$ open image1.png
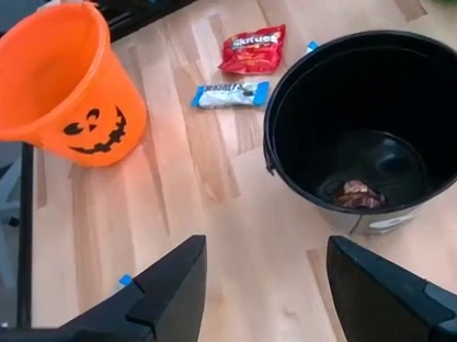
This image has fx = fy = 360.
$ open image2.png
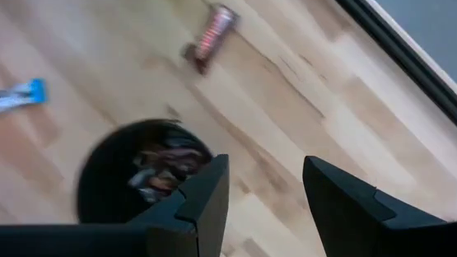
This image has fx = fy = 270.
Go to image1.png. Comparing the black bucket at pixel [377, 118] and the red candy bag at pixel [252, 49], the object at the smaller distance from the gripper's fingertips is the black bucket.
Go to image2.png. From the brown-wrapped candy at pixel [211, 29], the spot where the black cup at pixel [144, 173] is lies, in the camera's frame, 8.4 centimetres to the left, 18.9 centimetres down and 1.1 centimetres back.
